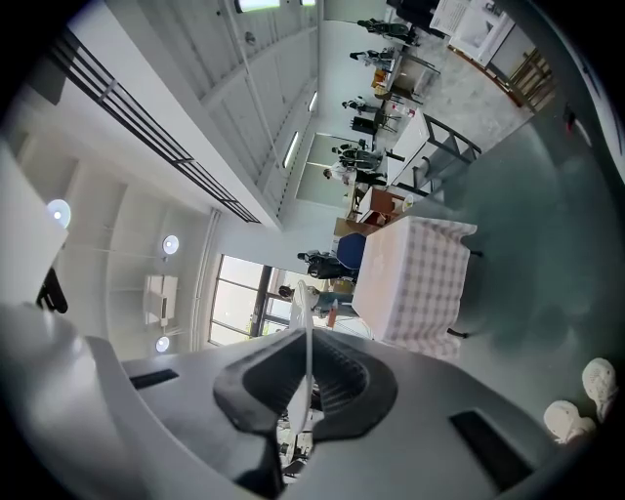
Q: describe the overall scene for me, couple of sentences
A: A fisheye view, turned on its side, of a big white-walled room with a high ceiling and a grey-green floor. There are several tables and chairs around, with people and dark equipment along the far side. The gripper fills the bottom of the frame, and a pair of white shoes shows at the lower right.
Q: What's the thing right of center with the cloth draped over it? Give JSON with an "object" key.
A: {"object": "table covered with a checked tablecloth"}
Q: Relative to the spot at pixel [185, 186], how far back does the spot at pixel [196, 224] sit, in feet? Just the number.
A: 4.9
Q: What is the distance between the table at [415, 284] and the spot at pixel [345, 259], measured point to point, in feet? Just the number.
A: 3.9
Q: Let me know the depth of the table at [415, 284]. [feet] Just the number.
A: 1.9
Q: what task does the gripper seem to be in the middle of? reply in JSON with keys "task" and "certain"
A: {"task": "unclear, the gripper is held up in a large room and seems to have a thin pale item between its jaws", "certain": false}
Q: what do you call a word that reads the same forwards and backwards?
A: a palindrome
